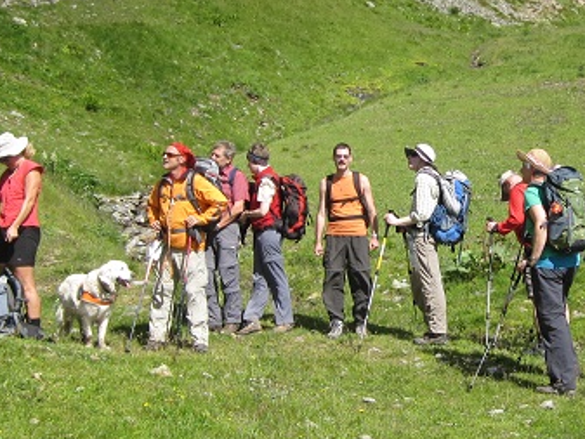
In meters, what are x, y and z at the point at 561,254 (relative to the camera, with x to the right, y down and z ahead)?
(3.39, 0.44, 10.69)

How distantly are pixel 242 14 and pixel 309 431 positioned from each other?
37913 millimetres

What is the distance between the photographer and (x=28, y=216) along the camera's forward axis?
37.7 feet

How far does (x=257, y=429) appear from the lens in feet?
29.3

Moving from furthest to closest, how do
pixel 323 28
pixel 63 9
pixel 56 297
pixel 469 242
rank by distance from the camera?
pixel 323 28 > pixel 63 9 > pixel 469 242 > pixel 56 297

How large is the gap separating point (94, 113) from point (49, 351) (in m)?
22.7

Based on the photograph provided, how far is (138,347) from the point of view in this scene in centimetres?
1254

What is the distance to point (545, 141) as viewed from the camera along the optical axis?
100 ft

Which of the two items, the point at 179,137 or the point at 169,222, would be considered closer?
the point at 169,222

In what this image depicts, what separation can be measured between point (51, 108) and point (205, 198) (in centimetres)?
2049

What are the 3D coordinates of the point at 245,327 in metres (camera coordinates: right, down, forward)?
(-0.71, 1.72, 14.41)

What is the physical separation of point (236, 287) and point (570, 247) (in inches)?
235

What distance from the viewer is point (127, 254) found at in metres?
20.7

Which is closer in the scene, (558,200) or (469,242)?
(558,200)

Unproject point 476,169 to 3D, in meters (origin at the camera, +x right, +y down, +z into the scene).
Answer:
(5.74, -1.58, 26.85)

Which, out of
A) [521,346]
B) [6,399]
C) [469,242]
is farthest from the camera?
[469,242]

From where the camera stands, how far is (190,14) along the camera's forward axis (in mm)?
41945

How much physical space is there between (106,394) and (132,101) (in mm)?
25484

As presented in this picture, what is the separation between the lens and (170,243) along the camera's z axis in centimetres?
1224

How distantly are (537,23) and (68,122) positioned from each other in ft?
143

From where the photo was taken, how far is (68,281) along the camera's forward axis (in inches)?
479

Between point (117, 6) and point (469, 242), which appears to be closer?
point (469, 242)

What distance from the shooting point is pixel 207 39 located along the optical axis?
1606 inches
